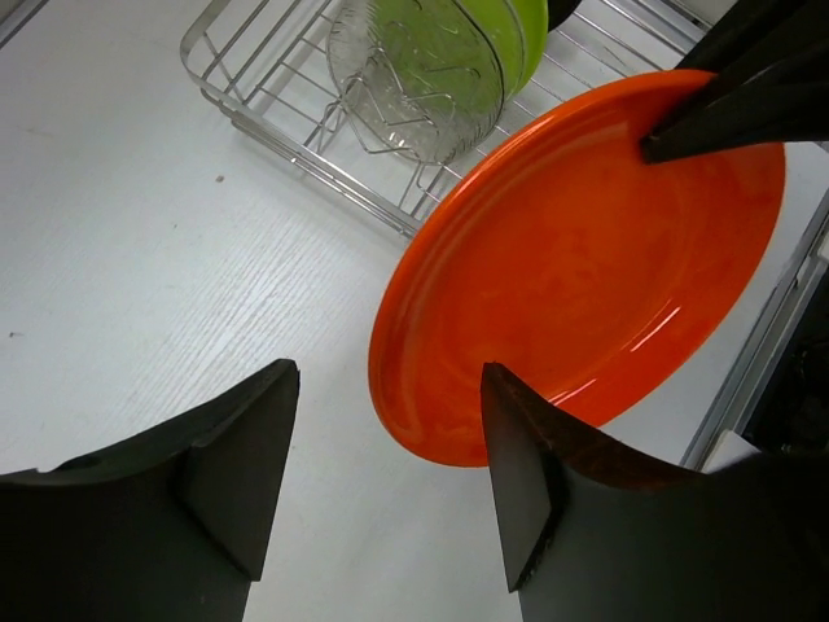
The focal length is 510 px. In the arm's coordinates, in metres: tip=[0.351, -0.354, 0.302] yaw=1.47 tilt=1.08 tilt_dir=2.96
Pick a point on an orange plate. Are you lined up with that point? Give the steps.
Orange plate: at (583, 261)
Going straight down, the gripper lands at: (385, 374)
Error right in the picture ≈ 0.073 m
Error up in the picture ≈ 0.043 m
Picture right, in the arm's axes = (cos(yaw), sin(yaw)) = (cos(1.47), sin(1.47)) = (0.101, 0.995)
Picture up, in the arm's axes = (-sin(yaw), cos(yaw)) = (-0.995, 0.101)
Move = error right · picture right + error up · picture up = 0.073 · (0.101, 0.995) + 0.043 · (-0.995, 0.101) = (-0.035, 0.077) m
Target = tip + move = (0.351, -0.354) + (-0.035, 0.077) = (0.316, -0.277) m
Distance to move = √((-0.035)² + 0.077²) = 0.085 m
Lined up (within 0.02 m)? 0.085 ≥ 0.02, so no
